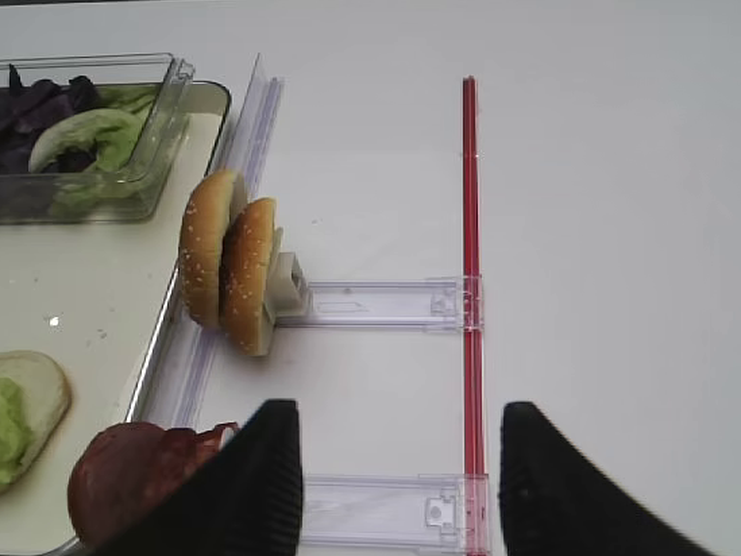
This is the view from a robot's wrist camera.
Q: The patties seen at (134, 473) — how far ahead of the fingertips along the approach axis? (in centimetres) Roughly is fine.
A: 15
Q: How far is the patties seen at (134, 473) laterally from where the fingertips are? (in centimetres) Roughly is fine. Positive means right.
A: -12
